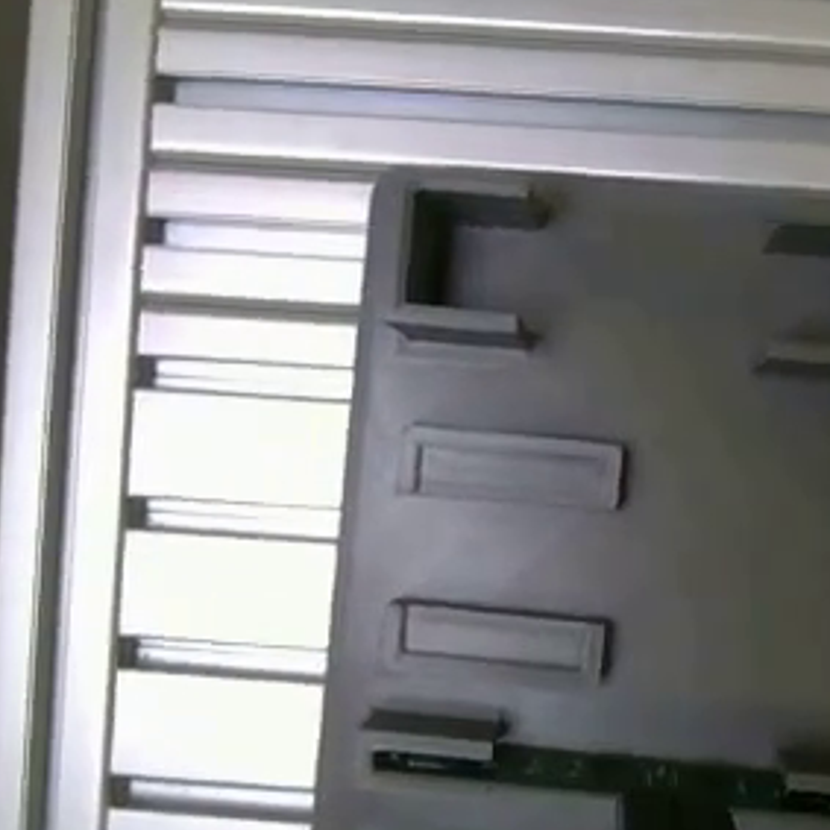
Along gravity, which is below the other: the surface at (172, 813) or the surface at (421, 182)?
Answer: The surface at (172, 813)
